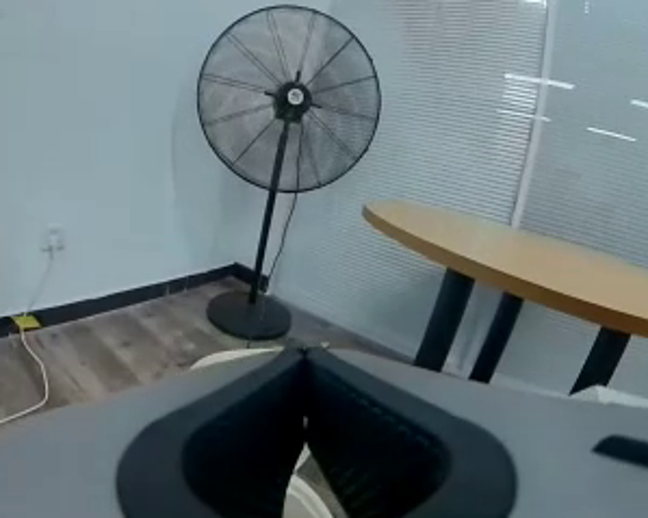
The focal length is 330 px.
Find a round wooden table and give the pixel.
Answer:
(564, 274)

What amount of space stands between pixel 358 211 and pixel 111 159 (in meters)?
1.190

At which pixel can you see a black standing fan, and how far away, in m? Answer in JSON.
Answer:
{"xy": [289, 100], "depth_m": 1.294}

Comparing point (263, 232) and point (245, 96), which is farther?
point (263, 232)

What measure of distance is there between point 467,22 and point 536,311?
4.653 ft

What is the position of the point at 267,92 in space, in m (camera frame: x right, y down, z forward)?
(-0.244, -0.721, 1.279)

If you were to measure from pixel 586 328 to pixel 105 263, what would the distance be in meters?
2.160

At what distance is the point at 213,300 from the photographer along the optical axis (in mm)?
1668

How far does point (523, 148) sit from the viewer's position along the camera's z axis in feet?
4.252

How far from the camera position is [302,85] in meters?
1.281

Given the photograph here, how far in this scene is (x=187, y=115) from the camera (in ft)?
4.373

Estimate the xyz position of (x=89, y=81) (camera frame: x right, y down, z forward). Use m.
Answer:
(-0.847, -0.609, 0.894)

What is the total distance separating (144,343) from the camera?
48.37 inches

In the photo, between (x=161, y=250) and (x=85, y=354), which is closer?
(x=85, y=354)

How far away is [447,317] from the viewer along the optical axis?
0.777 metres

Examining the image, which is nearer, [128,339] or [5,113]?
[5,113]

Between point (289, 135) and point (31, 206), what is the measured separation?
42.96 inches

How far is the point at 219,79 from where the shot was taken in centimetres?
117.8

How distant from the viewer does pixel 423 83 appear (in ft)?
4.661
